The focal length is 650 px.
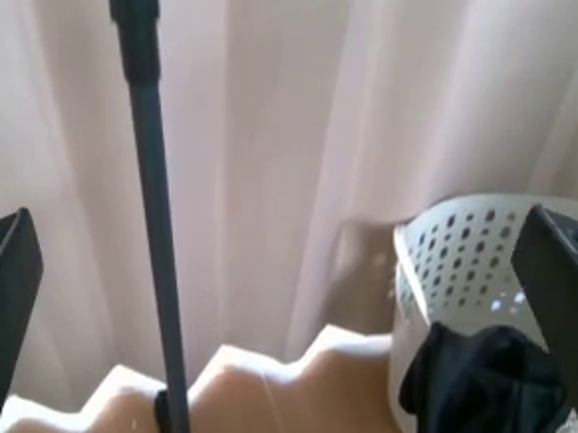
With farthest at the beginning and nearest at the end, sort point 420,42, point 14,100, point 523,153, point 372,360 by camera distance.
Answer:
point 372,360 → point 523,153 → point 420,42 → point 14,100

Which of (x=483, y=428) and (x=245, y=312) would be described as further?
(x=245, y=312)

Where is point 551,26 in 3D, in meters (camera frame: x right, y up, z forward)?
(0.325, 0.236, 0.865)

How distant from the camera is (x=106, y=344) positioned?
1061mm

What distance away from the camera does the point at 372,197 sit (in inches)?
39.57

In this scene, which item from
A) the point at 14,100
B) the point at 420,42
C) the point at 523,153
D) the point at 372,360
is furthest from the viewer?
the point at 372,360

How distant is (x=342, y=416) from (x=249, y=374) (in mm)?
184

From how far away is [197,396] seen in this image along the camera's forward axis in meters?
1.15

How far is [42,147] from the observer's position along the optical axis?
76.7cm

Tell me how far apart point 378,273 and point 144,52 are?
74.3 cm

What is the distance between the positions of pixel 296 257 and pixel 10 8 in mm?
520

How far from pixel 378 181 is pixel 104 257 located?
414 mm

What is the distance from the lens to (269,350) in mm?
1165

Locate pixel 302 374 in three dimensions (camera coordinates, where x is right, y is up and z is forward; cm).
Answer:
(2.4, -29.0, 119.9)

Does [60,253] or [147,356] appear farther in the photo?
[147,356]

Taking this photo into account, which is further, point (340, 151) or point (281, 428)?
point (281, 428)

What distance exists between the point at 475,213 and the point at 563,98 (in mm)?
231

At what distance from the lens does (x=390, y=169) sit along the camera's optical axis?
96.5 centimetres

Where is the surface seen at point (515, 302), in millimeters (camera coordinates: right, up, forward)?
(409, -159, 1225)

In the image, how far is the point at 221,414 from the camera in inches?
44.31

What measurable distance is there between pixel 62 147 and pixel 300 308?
47.7 centimetres

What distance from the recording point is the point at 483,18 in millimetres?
811

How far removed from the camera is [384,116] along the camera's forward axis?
35.45 inches
